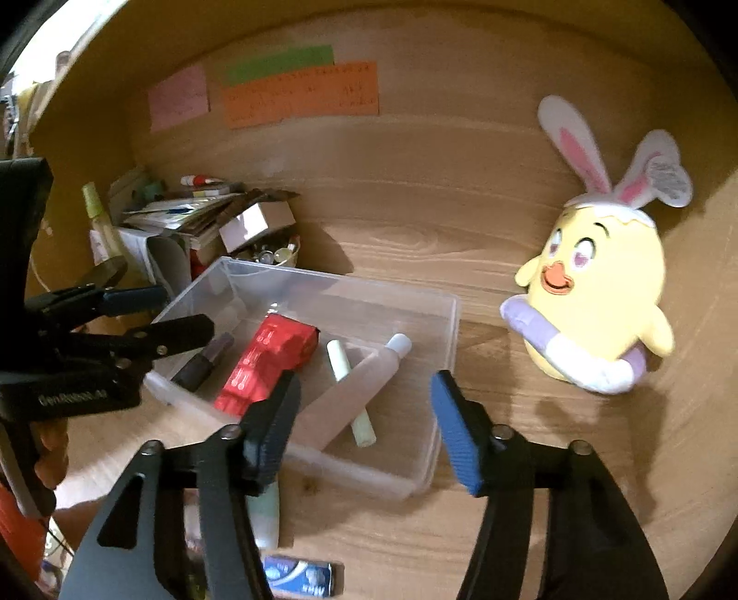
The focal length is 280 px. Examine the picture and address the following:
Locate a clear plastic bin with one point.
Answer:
[443,323]

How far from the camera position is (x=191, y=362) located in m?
0.234

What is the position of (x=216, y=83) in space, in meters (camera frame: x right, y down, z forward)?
(-0.184, -0.277, 0.236)

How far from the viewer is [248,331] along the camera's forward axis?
29.8 cm

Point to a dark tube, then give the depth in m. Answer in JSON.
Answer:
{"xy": [203, 360], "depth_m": 0.241}

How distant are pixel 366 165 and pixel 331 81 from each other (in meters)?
0.105

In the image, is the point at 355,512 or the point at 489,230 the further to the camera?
the point at 489,230

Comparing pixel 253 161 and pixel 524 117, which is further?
pixel 253 161

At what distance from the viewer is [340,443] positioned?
201mm

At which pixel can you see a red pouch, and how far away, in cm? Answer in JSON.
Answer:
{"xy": [268, 365], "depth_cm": 24.4}

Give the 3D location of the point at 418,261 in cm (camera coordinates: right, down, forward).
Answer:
(6.6, -5.4, 33.9)

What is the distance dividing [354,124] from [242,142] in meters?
0.148

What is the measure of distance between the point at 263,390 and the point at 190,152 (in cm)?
34.5

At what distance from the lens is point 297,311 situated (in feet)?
0.968

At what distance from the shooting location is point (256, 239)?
0.311m

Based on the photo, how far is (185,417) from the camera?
0.211 metres

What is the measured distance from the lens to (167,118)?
0.272 metres

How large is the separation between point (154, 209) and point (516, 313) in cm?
42.2

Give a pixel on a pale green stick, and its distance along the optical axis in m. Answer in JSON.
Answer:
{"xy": [363, 430], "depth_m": 0.198}

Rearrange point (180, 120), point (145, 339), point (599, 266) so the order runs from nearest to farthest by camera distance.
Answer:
point (145, 339) → point (599, 266) → point (180, 120)

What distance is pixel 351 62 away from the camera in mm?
209
